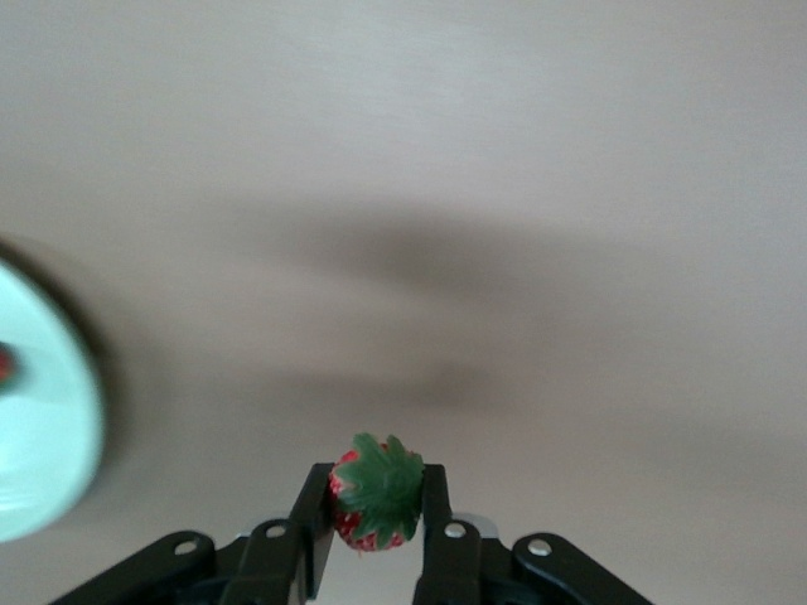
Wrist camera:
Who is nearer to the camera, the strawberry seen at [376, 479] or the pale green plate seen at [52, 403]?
The strawberry sits closer.
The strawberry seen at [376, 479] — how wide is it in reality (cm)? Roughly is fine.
It's about 3 cm across.
